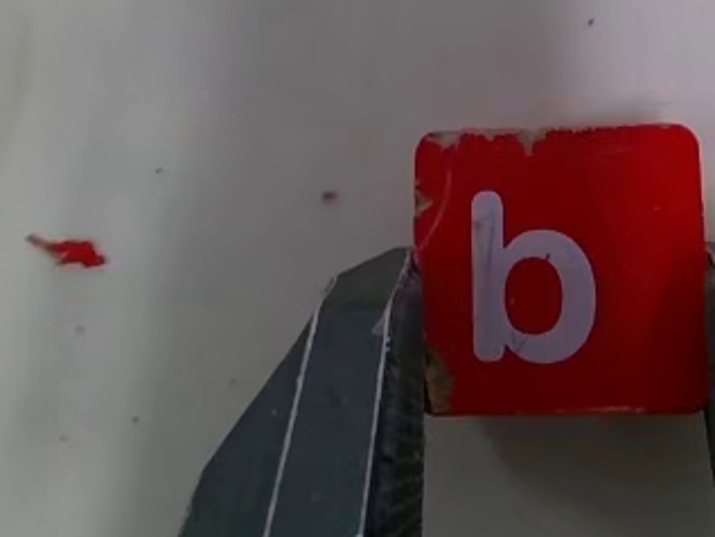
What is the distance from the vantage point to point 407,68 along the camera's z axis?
0.365ft

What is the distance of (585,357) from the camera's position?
0.298 feet

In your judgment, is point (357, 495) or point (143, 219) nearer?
point (357, 495)

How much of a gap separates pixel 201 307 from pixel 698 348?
0.192ft

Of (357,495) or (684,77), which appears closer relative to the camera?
(357,495)

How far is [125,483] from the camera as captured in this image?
0.369 ft

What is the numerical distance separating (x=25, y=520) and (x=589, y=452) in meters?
0.068

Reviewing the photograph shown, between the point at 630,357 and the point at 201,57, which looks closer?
the point at 630,357

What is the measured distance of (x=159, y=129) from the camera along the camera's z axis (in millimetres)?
115

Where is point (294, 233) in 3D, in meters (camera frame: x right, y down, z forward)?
(-0.007, -0.004, 0.111)

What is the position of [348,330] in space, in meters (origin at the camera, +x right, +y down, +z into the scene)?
(-0.001, 0.005, 0.079)

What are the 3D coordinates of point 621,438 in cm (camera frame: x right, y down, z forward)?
(3.0, 1.9, 9.9)

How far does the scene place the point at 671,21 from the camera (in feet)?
0.346

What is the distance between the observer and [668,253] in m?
0.090

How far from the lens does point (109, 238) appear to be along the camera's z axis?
0.378ft

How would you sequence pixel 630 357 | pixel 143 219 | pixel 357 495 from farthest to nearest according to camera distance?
pixel 143 219, pixel 630 357, pixel 357 495

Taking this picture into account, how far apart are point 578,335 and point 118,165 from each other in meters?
0.061

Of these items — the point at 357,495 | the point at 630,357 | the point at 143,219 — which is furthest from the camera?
the point at 143,219

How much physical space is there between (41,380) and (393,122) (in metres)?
0.053

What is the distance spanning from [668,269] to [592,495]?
27mm

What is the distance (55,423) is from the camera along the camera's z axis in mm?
115

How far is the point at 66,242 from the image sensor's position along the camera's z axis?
11.6 centimetres

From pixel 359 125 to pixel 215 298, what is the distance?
28 millimetres
